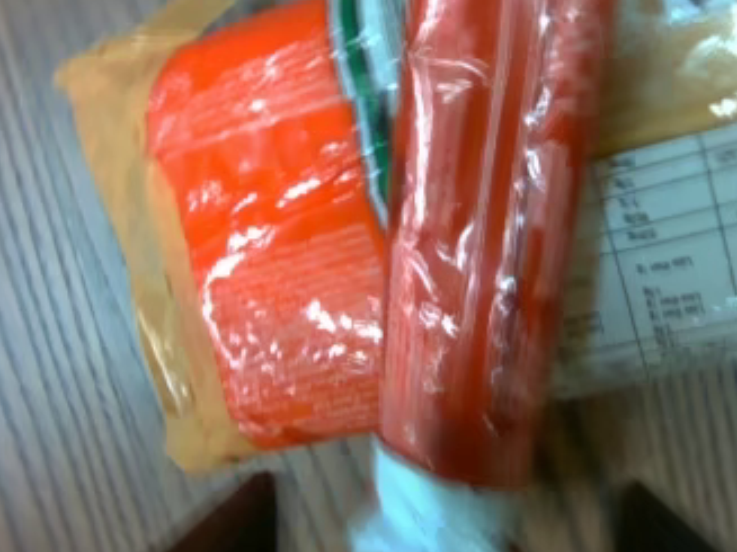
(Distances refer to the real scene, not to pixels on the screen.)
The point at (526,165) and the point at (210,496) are 12.2 centimeters apart.
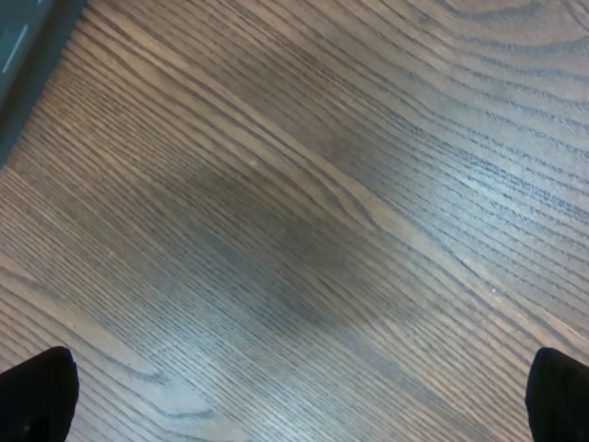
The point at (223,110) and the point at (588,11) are 19.0 centimeters apart.
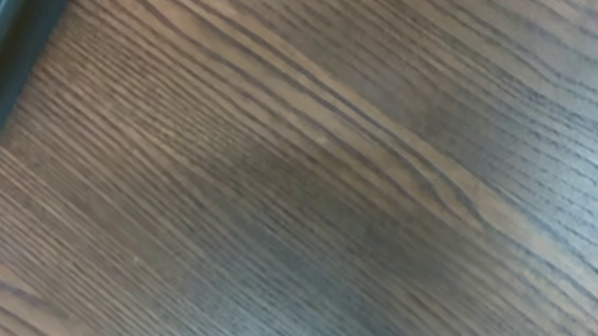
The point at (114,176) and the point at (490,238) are 16.7 centimeters apart.
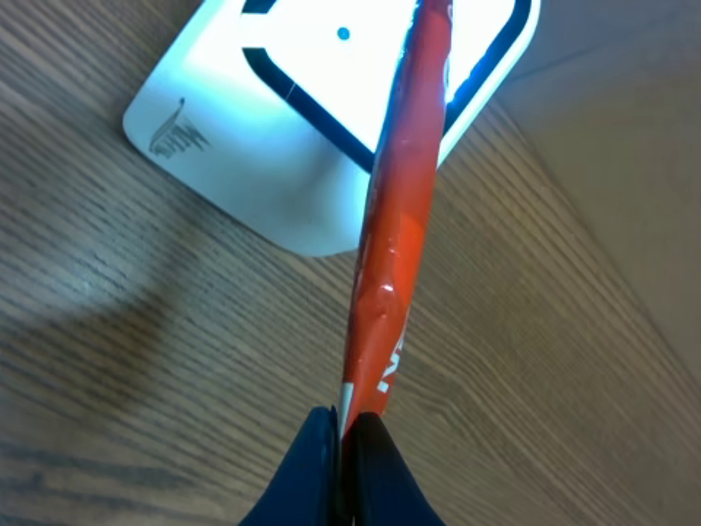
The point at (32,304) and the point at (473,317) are 21.1 centimeters apart.
